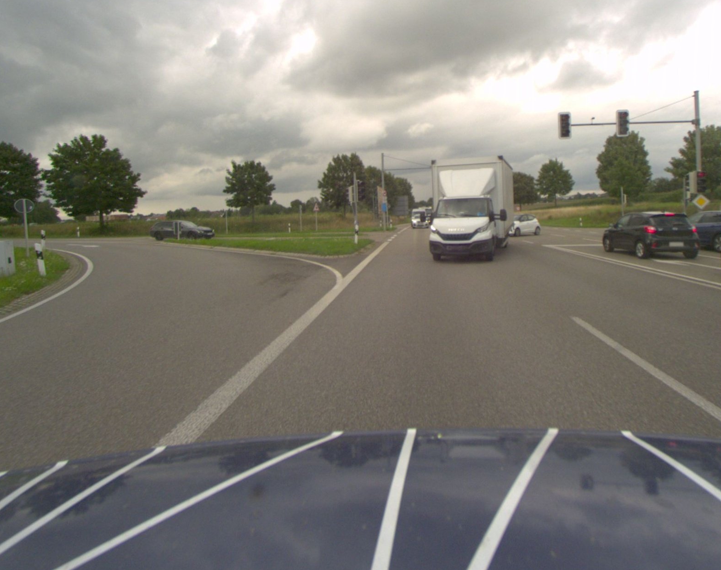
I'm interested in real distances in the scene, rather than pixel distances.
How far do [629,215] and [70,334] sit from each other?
46.9 m

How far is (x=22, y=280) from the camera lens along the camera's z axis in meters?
13.1

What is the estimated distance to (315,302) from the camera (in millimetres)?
8622

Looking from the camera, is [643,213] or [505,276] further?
[643,213]

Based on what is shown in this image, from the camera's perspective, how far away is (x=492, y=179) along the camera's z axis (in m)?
14.2

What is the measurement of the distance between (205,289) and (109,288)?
115 inches

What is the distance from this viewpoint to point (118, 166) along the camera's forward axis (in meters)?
47.5

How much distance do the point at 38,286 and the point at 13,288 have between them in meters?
0.64

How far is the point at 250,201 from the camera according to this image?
167 feet

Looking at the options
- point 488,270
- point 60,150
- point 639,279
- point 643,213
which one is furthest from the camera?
point 60,150

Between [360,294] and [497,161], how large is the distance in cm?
848

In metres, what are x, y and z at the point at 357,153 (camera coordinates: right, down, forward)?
(-0.19, -20.48, 63.54)

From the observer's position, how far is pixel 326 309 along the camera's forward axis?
26.0 ft

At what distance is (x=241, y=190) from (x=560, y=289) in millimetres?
49491

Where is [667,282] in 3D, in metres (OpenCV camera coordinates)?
(6.84, 0.00, 8.62)

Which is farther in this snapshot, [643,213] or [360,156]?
[360,156]

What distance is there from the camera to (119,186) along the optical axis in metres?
47.7

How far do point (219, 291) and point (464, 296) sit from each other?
5675 millimetres

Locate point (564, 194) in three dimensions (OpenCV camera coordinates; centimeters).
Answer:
(3543, -1529, 6680)

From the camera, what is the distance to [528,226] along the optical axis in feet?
86.2

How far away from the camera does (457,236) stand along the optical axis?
43.1 ft

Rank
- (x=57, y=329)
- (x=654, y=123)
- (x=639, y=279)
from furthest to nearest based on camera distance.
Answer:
(x=654, y=123)
(x=639, y=279)
(x=57, y=329)

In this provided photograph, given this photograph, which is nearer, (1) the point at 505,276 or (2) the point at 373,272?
(1) the point at 505,276
